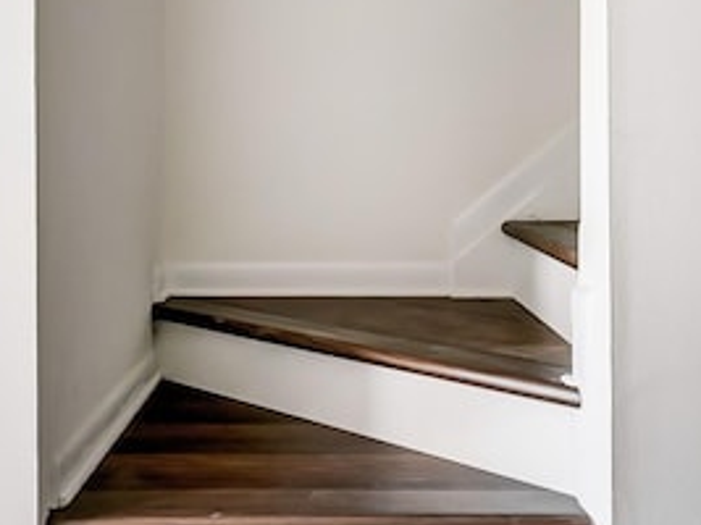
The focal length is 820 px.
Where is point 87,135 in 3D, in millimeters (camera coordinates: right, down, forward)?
(-463, -227, 1409)

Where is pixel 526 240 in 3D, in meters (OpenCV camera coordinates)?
(0.39, -0.06, 1.85)

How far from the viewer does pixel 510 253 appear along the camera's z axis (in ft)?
6.72

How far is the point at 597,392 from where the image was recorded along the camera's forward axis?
50.3 inches

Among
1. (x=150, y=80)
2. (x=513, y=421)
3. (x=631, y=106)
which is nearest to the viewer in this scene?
(x=631, y=106)

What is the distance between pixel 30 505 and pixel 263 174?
1010 millimetres

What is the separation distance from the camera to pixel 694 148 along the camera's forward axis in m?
1.19

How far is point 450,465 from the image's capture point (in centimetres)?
150

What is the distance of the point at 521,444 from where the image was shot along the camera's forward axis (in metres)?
1.43

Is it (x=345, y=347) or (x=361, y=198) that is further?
(x=361, y=198)

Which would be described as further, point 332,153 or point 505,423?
point 332,153

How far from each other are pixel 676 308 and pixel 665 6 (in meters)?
0.44

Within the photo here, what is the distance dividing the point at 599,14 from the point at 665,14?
0.30 feet

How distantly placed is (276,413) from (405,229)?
1.93 feet

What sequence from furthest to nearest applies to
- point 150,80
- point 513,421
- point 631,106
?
1. point 150,80
2. point 513,421
3. point 631,106

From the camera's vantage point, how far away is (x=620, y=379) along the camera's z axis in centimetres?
124

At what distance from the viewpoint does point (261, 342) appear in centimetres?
174

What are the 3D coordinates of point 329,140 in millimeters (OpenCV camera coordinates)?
(-53, -310, 2021)

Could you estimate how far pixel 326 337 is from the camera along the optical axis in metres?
1.64

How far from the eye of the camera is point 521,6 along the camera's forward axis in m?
1.98

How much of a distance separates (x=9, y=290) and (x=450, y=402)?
769 mm

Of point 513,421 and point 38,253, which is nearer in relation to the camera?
point 38,253

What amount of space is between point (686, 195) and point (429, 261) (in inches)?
36.2
